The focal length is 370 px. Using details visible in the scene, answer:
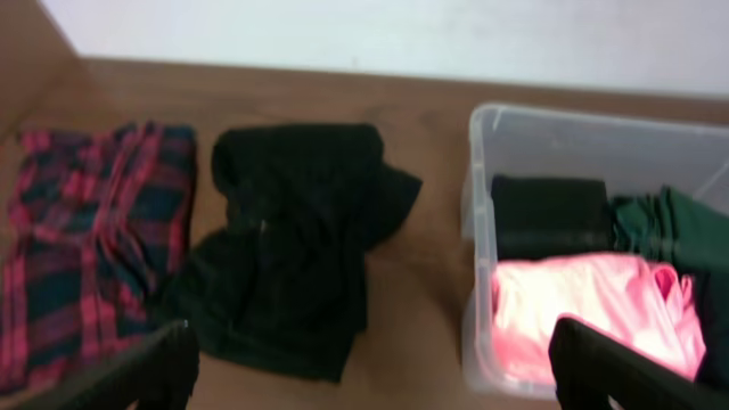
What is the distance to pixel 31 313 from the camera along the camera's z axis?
1.178ft

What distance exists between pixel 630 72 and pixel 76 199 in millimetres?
798

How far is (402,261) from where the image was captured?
0.44 metres

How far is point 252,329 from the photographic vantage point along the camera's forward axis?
356 millimetres

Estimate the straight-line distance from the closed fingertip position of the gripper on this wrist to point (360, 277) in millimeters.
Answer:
288

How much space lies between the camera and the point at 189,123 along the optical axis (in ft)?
1.81

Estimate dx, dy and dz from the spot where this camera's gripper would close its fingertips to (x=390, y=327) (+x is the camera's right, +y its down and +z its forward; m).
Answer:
(0.025, 0.095, 0.298)

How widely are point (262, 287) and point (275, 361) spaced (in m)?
0.07

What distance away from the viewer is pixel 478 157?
347mm

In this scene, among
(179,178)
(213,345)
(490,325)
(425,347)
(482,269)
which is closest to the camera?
(490,325)

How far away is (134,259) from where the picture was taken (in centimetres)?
38.6

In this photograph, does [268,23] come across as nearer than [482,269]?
No

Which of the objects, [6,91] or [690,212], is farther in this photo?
[6,91]

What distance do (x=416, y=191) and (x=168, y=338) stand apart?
1.353ft

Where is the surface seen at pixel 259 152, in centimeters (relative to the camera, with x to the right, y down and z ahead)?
(-12.7, -6.4, 43.5)

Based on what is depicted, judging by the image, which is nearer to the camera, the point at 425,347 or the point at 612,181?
the point at 425,347

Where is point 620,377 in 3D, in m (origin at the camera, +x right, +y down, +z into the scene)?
(0.046, 0.031, 0.066)

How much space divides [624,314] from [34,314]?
55.0 centimetres

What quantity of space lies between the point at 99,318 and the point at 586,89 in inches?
29.25

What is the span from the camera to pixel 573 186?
0.42m

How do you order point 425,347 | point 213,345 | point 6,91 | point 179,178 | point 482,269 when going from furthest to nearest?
point 6,91 → point 179,178 → point 425,347 → point 213,345 → point 482,269

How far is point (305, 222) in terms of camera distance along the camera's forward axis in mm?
384

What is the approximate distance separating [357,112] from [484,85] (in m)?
0.22

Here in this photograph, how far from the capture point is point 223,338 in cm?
35.3

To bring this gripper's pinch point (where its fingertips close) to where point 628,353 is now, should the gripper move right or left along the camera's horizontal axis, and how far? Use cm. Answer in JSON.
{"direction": "right", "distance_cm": 5.1}

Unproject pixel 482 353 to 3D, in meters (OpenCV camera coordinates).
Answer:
(0.079, 0.101, 0.252)

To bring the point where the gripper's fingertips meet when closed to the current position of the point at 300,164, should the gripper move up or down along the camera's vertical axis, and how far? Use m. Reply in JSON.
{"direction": "up", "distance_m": 0.080}
